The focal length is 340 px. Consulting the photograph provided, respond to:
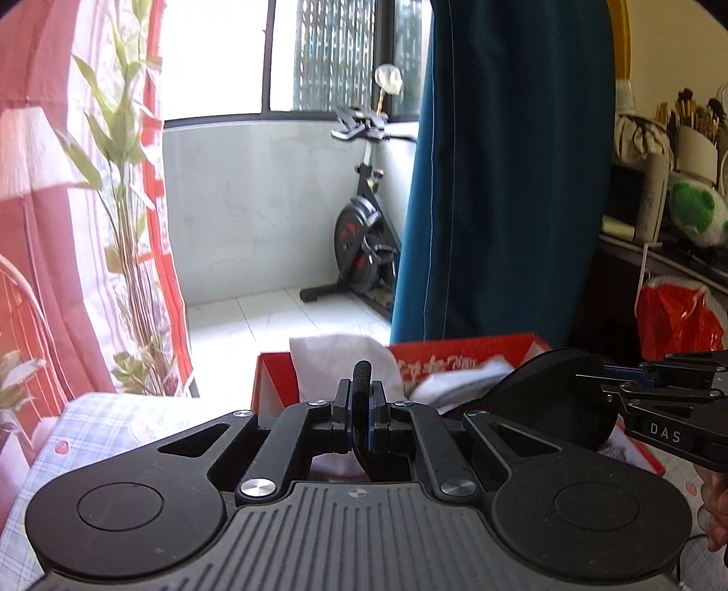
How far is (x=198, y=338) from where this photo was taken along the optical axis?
1.510m

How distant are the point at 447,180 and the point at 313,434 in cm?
34.6

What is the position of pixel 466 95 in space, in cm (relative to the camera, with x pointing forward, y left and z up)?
(32.1, -12.2, 24.3)

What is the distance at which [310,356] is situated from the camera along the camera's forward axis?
0.892ft

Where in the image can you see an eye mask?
[553, 400]

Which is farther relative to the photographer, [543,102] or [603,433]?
[543,102]

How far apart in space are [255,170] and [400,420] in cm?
184.7

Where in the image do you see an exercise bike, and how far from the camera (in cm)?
[364, 227], 155.5 cm

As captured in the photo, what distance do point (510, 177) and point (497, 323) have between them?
209mm

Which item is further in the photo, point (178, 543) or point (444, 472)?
point (444, 472)

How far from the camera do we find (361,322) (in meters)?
1.665

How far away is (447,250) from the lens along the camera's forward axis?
0.402m

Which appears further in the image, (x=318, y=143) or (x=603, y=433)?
(x=318, y=143)

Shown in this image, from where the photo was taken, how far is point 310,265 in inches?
80.14

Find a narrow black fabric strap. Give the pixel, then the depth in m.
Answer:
(362, 378), 0.134 m

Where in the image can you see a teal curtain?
(501, 182)

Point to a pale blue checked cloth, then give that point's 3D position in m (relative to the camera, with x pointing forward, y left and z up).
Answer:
(109, 428), at (0.337, 0.326, -0.158)

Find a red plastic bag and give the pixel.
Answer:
(678, 314)

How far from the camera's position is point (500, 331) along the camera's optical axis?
1.558ft

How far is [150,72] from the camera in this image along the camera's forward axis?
1.709 ft

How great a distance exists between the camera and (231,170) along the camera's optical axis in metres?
1.613

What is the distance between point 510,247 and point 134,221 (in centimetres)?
70.1

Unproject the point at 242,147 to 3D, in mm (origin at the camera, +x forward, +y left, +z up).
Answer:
(1591, 620, 849)
